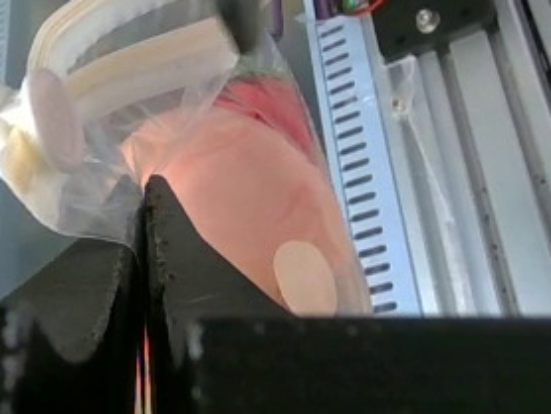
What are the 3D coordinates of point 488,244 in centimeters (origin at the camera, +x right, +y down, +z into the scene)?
(10.6, 1.7, 42.4)

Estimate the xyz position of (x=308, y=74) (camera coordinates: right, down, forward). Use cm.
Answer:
(2.1, -8.8, 51.6)

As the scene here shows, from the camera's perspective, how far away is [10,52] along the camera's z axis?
739mm

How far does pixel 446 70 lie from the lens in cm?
46.1

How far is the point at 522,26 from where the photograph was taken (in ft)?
1.445

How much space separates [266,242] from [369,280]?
77 millimetres

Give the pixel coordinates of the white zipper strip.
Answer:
(100, 8)

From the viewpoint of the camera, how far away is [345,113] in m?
0.489

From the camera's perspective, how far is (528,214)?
0.414 metres

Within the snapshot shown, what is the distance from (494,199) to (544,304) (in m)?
0.058

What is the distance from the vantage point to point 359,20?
19.72 inches

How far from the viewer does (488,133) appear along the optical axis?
0.437m

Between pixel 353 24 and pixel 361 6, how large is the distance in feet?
0.049

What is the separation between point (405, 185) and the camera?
1.493 ft
